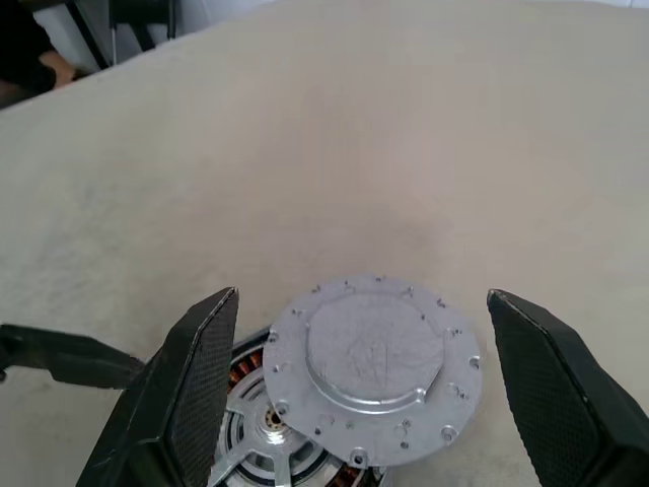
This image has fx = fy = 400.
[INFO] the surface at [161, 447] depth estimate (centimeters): 6.1
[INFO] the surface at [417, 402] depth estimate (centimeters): 14.5
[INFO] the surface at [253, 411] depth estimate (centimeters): 16.4
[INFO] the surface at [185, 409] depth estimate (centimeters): 6.9
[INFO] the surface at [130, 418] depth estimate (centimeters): 6.4
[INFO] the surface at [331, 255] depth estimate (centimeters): 26.7
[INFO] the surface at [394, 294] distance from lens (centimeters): 17.5
